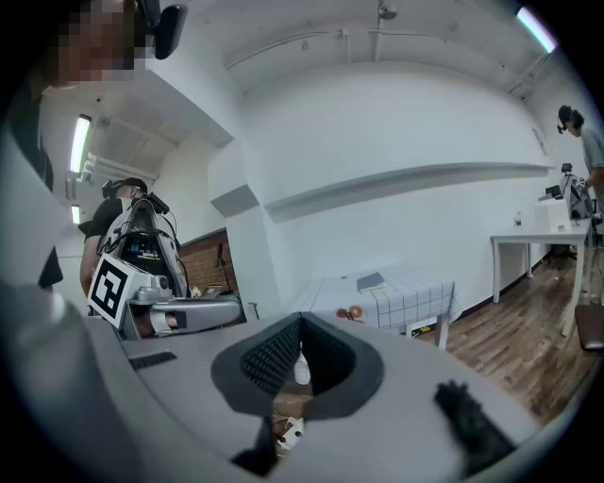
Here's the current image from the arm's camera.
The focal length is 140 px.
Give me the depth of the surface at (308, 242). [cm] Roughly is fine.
121

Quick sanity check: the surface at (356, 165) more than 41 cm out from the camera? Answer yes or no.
yes

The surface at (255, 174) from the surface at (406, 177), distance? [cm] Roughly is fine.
128

